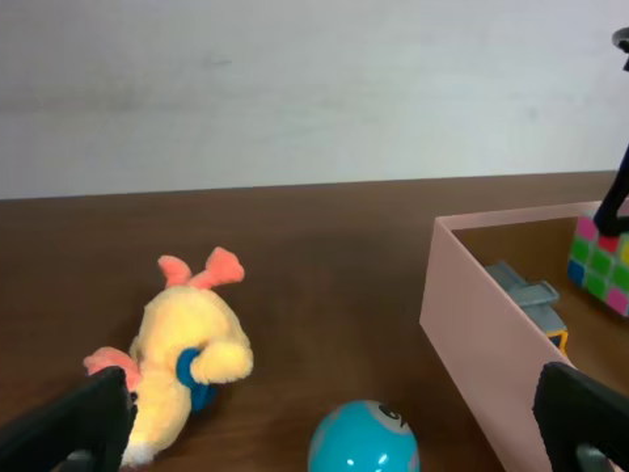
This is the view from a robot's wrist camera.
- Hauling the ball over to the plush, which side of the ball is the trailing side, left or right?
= right
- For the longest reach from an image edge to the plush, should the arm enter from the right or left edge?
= right
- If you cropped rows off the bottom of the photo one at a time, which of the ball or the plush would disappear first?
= the ball
